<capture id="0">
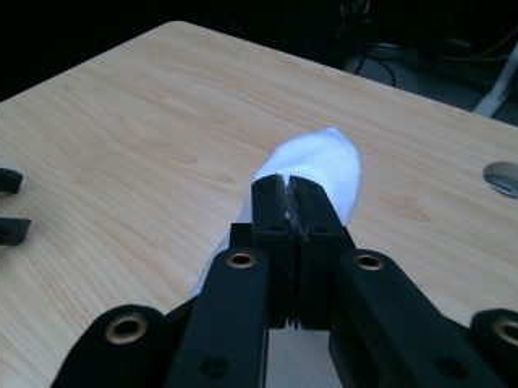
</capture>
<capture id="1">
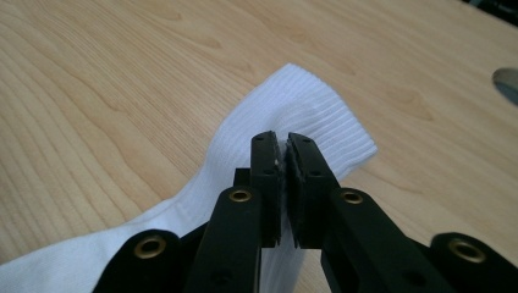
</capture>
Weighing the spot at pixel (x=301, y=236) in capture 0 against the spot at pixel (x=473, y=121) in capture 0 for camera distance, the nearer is the spot at pixel (x=301, y=236) in capture 0.
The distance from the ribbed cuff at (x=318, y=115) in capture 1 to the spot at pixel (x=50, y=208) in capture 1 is 15 centimeters.
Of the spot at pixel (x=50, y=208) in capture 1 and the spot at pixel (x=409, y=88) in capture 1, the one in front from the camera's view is the spot at pixel (x=50, y=208) in capture 1.
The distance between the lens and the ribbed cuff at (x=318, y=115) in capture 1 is 13 centimeters.
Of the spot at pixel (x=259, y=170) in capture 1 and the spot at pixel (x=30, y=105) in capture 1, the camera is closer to the spot at pixel (x=259, y=170) in capture 1.
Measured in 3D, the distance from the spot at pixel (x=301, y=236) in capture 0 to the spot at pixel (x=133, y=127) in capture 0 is 37 centimeters.
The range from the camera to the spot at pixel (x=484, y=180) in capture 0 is 32 centimeters.
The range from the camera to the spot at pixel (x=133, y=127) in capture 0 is 40 centimeters.
